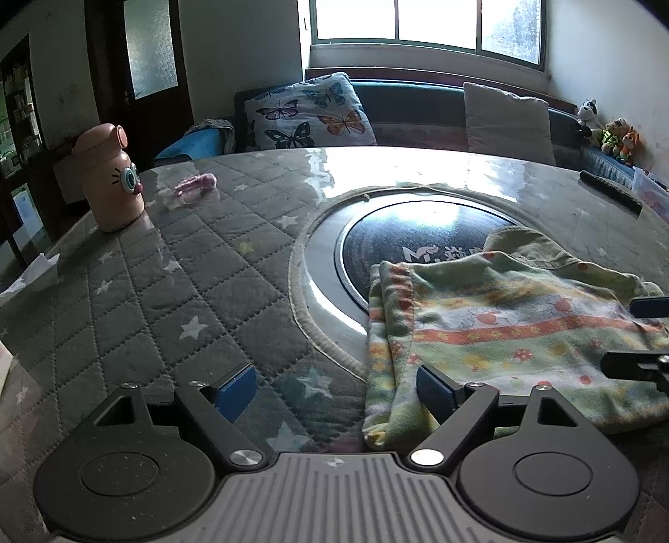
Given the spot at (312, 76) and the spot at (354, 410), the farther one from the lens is the spot at (312, 76).
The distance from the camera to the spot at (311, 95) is 54.8 inches.
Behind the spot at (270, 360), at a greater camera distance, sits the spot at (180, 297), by 1.9 inches.
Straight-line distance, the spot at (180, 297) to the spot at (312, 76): 84.0 inches.
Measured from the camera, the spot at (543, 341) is 6.8 inches away.
